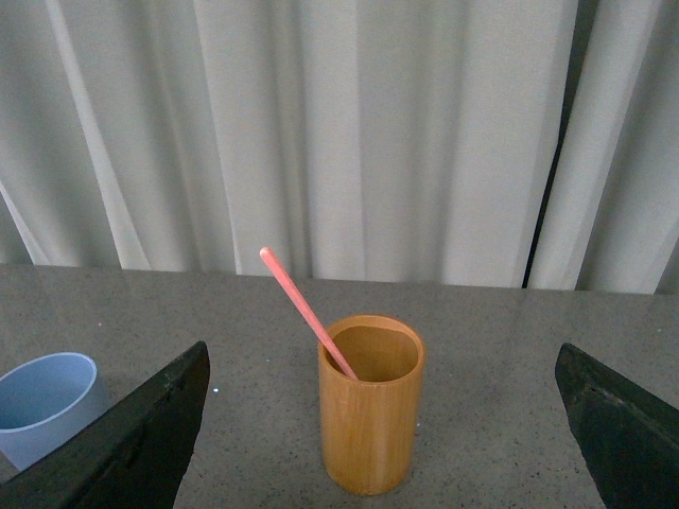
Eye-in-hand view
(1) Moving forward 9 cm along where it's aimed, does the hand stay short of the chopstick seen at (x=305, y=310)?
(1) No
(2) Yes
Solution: 2
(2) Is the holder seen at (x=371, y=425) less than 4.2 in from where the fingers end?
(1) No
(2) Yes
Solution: 1
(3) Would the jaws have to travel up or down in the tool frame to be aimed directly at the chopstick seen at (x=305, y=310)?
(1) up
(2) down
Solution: 2
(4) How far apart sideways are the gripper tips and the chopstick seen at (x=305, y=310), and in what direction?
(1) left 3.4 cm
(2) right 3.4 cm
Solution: 1
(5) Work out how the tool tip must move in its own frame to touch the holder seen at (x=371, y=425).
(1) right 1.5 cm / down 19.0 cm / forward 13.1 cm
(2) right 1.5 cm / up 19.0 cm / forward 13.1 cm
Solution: 1
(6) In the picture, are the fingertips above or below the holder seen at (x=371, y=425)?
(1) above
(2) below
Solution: 1
